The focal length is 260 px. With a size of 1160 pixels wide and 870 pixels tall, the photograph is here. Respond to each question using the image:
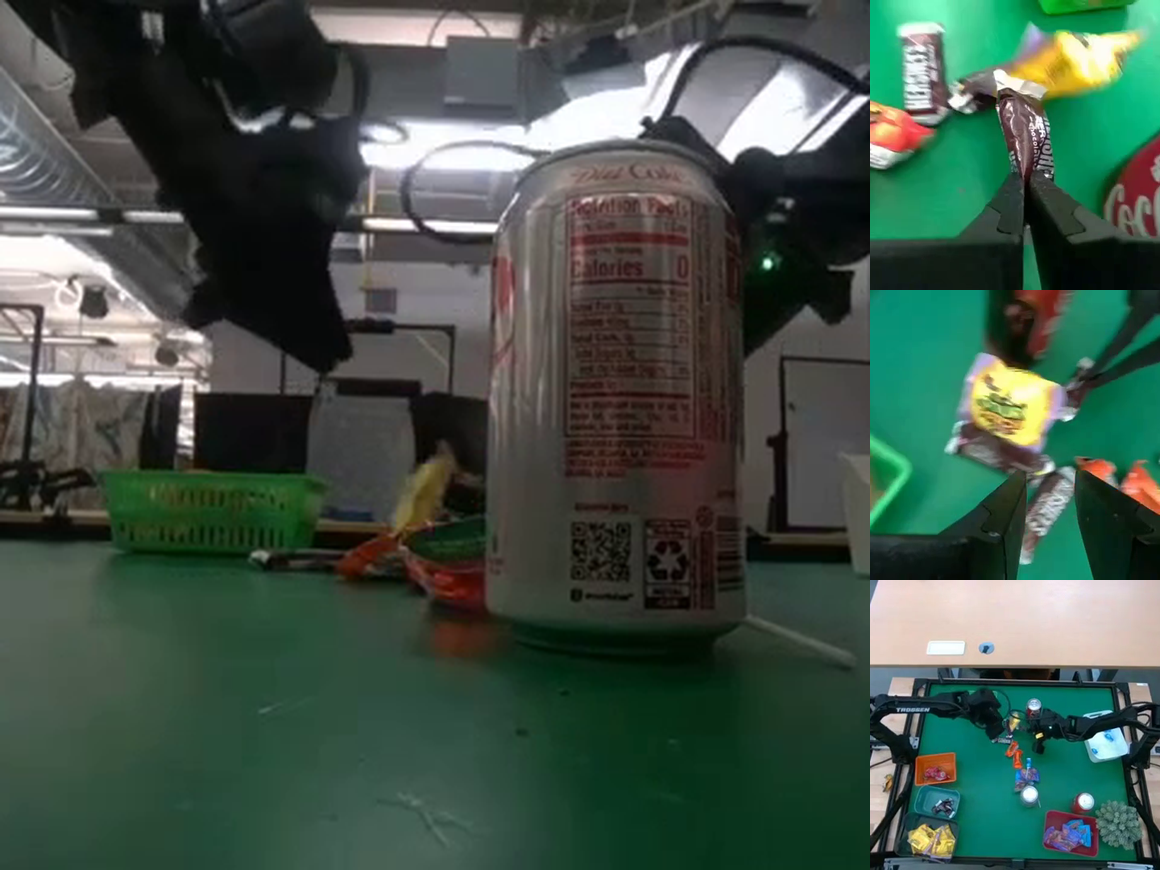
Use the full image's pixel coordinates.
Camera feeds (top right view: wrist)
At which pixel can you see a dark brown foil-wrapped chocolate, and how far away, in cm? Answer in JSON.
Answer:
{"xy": [1026, 137], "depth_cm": 10.7}

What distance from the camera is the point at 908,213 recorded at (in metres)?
0.134

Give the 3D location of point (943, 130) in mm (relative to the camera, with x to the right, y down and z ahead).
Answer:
(-45, -9, 159)

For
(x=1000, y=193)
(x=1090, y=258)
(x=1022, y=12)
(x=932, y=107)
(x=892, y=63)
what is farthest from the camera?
(x=1022, y=12)

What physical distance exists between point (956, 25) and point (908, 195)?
138 millimetres

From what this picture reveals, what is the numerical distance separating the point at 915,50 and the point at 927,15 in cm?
5.0

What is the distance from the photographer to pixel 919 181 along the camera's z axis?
0.142 m

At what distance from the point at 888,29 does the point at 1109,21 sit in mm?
184

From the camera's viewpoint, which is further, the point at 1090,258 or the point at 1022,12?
the point at 1022,12

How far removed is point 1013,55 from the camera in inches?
7.71

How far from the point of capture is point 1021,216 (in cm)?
6.9

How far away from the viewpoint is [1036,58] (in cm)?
12.9

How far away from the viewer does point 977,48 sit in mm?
195

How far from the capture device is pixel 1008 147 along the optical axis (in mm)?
107

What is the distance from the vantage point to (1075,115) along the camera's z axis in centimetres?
18.0

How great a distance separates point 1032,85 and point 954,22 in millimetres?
127

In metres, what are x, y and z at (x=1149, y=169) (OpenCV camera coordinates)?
(0.054, 0.010, 0.108)

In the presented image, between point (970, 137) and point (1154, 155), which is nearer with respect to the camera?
point (1154, 155)
